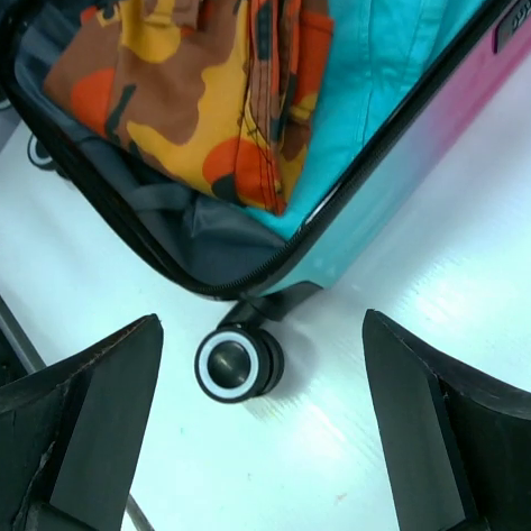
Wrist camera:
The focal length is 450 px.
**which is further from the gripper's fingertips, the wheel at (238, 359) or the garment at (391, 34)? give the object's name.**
The garment.

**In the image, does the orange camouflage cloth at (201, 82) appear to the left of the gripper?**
Yes.

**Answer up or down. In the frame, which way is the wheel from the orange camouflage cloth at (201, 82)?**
Down.

